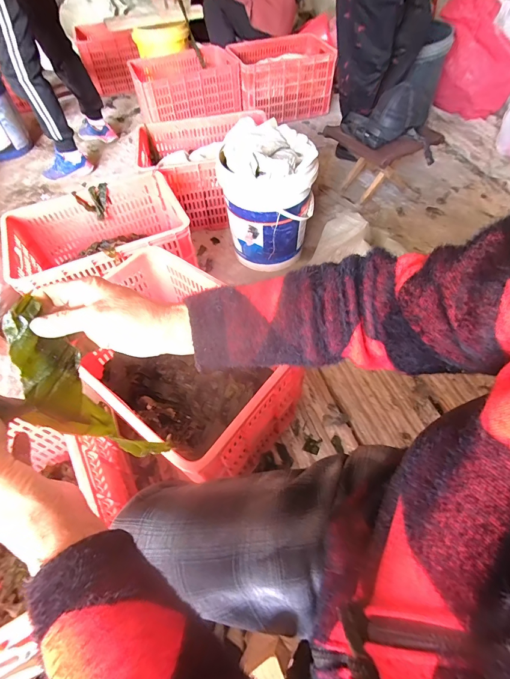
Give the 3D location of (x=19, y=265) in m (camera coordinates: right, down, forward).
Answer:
(-0.710, -0.224, 1.032)

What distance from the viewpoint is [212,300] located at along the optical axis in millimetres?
325

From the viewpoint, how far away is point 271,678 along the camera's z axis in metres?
0.32

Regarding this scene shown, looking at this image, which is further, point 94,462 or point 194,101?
point 194,101

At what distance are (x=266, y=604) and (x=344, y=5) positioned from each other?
1.92 metres

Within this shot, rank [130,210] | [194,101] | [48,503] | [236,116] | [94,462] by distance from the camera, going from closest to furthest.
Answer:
[48,503] → [94,462] → [130,210] → [236,116] → [194,101]

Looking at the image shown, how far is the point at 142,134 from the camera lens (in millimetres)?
1455

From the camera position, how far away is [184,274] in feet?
2.89

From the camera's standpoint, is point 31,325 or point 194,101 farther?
point 194,101

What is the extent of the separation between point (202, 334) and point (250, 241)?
37.86 inches

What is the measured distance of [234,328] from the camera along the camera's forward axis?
0.33 m

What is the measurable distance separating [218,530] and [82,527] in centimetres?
14.7

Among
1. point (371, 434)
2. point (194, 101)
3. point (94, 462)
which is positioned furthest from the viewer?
point (194, 101)

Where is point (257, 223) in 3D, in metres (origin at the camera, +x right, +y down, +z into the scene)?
(0.009, -0.385, 1.138)

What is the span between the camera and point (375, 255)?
342 millimetres

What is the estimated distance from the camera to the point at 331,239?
126.1 cm

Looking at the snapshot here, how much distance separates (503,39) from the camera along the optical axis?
1962 mm

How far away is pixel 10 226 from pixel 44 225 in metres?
0.13

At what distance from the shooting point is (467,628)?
0.18 metres

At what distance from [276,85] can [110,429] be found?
233.2 centimetres

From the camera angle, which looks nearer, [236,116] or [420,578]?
[420,578]

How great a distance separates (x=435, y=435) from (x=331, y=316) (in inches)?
5.46

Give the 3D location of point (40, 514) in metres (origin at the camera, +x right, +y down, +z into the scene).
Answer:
(-0.151, 0.123, 0.242)
